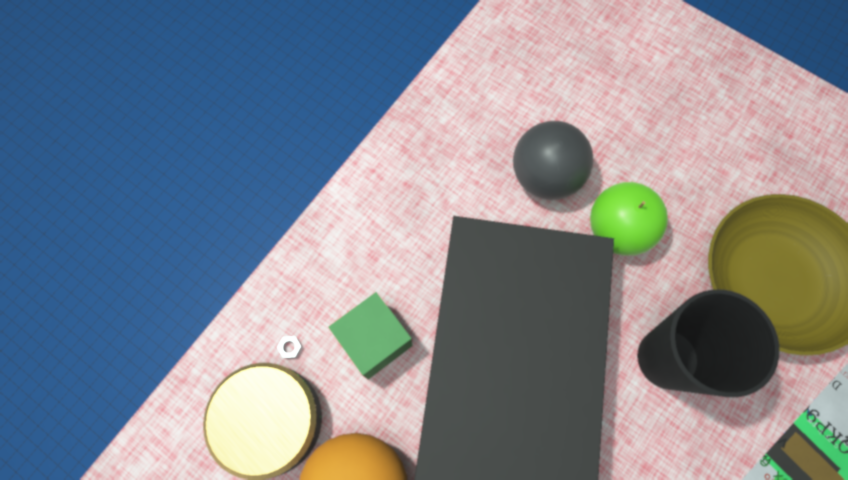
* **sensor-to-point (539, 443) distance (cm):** 43.2
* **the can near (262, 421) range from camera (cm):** 45.8
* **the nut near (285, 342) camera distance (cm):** 50.4
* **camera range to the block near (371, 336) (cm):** 46.5
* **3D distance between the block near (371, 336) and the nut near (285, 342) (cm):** 8.4
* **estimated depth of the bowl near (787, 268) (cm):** 52.0
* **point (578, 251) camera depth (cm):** 47.2
